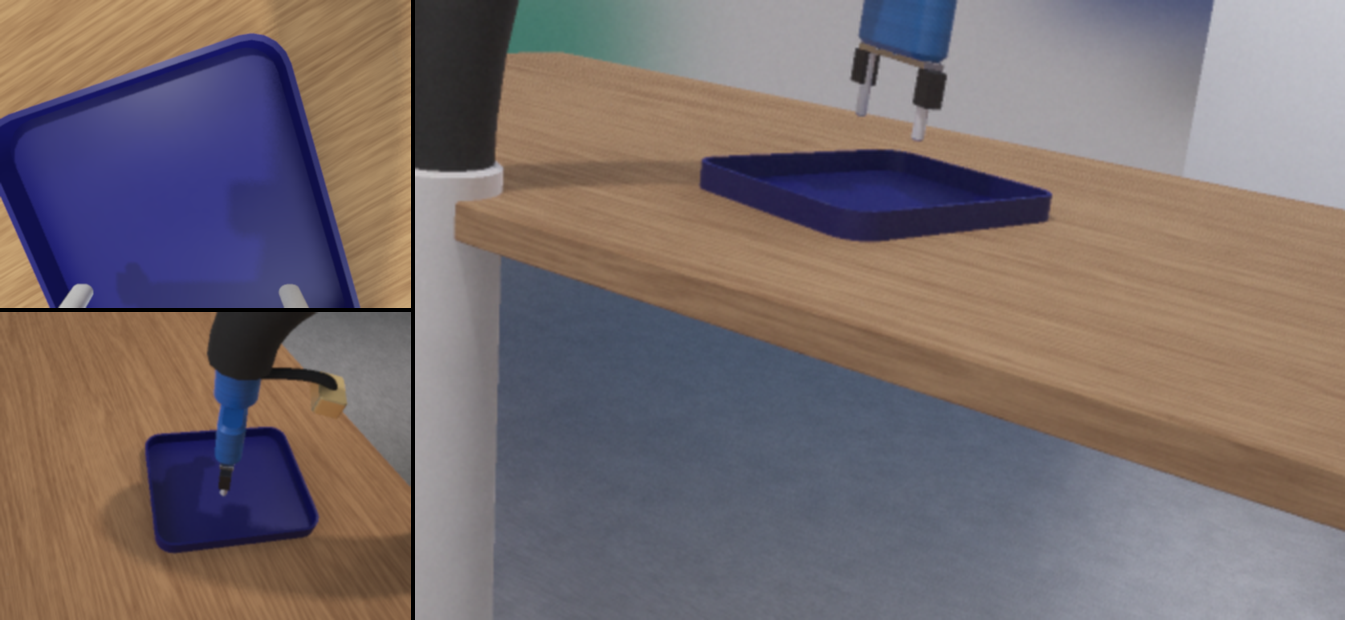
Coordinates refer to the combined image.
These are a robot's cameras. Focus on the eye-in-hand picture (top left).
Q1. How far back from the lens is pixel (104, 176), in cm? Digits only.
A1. 20.7

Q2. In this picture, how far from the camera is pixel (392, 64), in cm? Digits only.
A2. 20.1

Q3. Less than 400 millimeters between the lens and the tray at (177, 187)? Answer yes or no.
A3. Yes

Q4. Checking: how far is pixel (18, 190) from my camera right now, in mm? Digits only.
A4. 200

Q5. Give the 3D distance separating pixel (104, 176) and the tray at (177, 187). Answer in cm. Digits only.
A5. 5.5

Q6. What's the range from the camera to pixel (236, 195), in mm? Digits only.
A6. 209

